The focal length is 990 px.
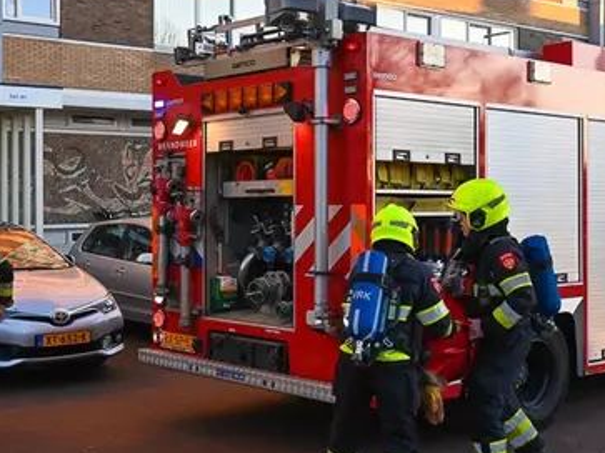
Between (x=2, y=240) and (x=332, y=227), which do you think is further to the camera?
(x=2, y=240)

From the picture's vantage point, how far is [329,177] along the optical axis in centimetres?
626

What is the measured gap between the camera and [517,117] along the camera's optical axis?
7.11 m

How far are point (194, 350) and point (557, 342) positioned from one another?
2661 mm

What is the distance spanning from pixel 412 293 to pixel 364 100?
60.5 inches

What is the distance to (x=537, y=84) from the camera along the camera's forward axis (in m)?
7.32

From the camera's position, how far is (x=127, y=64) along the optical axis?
19.8 m

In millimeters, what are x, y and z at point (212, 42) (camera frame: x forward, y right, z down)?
(7327, -670, -1367)

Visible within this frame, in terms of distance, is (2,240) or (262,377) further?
(2,240)

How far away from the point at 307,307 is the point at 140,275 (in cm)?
509

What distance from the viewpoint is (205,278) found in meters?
7.24

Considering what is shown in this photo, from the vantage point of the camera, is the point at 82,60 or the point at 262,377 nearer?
the point at 262,377

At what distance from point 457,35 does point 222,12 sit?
7.91 metres

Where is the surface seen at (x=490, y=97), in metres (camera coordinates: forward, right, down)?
(6.92, 1.31, -0.90)

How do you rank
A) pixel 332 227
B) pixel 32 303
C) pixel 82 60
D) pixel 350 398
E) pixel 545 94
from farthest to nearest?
pixel 82 60
pixel 32 303
pixel 545 94
pixel 332 227
pixel 350 398

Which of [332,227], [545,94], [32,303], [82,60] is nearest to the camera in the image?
[332,227]

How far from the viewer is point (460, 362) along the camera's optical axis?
6507 mm

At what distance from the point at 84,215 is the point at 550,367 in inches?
527

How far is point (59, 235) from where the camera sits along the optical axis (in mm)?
18580

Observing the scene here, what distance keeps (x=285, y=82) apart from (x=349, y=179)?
0.83 metres

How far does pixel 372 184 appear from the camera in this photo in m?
6.12

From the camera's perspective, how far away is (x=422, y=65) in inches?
255

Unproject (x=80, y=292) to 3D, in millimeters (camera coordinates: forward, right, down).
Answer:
(9314, -2106, 626)
